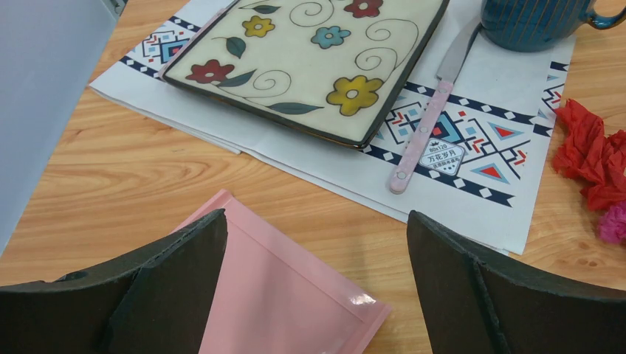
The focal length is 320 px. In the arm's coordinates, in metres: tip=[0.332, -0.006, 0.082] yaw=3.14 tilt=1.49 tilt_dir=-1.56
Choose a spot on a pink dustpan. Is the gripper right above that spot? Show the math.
Pink dustpan: at (288, 295)
Where the gripper would land: (332, 268)
Offset right in the picture ≈ -0.029 m
Offset up in the picture ≈ -0.016 m
Picture right, in the arm's axes = (cos(yaw), sin(yaw)) = (cos(3.14), sin(3.14)) = (-1.000, 0.002)
Picture up, in the arm's axes = (-sin(yaw), cos(yaw)) = (-0.002, -1.000)
Move = offset right * picture right + offset up * picture up = -0.029 * (-1.000, 0.002) + (-0.016) * (-0.002, -1.000) = (0.029, 0.016) m
New position = tip + move = (0.332, -0.006) + (0.029, 0.016) = (0.361, 0.010) m
Distance to move = sqrt(0.029^2 + 0.016^2) = 0.033 m
Lined up (within 0.02 m)? 0.033 >= 0.02, so no
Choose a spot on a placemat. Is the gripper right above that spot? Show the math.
Placemat: at (480, 184)
Where the gripper would land: (332, 268)
Offset right in the picture ≈ 0.106 m
Offset up in the picture ≈ 0.054 m
Picture right, in the arm's axes = (cos(yaw), sin(yaw)) = (cos(3.14), sin(3.14)) = (-1.000, 0.002)
Picture up, in the arm's axes = (-sin(yaw), cos(yaw)) = (-0.002, -1.000)
Move = offset right * picture right + offset up * picture up = 0.106 * (-1.000, 0.002) + 0.054 * (-0.002, -1.000) = (-0.106, -0.054) m
New position = tip + move = (0.332, -0.006) + (-0.106, -0.054) = (0.226, -0.060) m
Distance to move = sqrt((-0.106)^2 + (-0.054)^2) = 0.119 m
Lined up (within 0.02 m)? 0.119 >= 0.02, so no
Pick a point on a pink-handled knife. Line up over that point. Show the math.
Pink-handled knife: at (424, 136)
Where the gripper would land: (332, 268)
Offset right in the picture ≈ 0.074 m
Offset up in the picture ≈ 0.094 m
Picture right, in the arm's axes = (cos(yaw), sin(yaw)) = (cos(3.14), sin(3.14)) = (-1.000, 0.002)
Picture up, in the arm's axes = (-sin(yaw), cos(yaw)) = (-0.002, -1.000)
Move = offset right * picture right + offset up * picture up = 0.074 * (-1.000, 0.002) + 0.094 * (-0.002, -1.000) = (-0.074, -0.094) m
New position = tip + move = (0.332, -0.006) + (-0.074, -0.094) = (0.258, -0.100) m
Distance to move = sqrt((-0.074)^2 + (-0.094)^2) = 0.120 m
Lined up already (within 0.02 m)? 0.120 >= 0.02, so no
